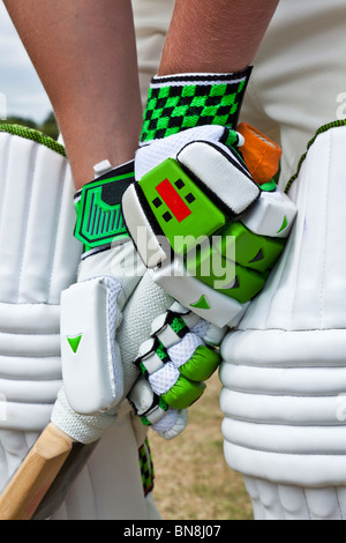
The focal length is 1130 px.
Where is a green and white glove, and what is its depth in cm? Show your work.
Pixel: (201, 213)
Endpoints: (198, 76), (201, 379)
Size in pixels = sqrt((201 - 198)**2 + (379 - 76)**2) = 303 px
Physical size ~ 23.2 cm
Depth = focal length * physical size / size in pixels = 1130 * 23.2 / 303 = 86.5 cm
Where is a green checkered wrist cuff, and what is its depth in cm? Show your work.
Pixel: (193, 102)
Endpoints: (144, 117), (246, 86)
Size in pixels = sqrt((246 - 144)**2 + (117 - 86)**2) = 107 px
Physical size ~ 8.3 cm
Depth = focal length * physical size / size in pixels = 1130 * 8.3 / 107 = 87.7 cm
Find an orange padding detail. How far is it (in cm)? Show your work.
Pixel: (258, 154)
Endpoints: (245, 123), (270, 179)
Size in pixels = sqrt((270 - 245)**2 + (179 - 123)**2) = 61 px
Physical size ~ 4.9 cm
Depth = focal length * physical size / size in pixels = 1130 * 4.9 / 61 = 90.8 cm
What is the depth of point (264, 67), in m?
0.969
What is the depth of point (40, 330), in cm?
100.9
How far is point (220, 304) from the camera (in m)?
0.877
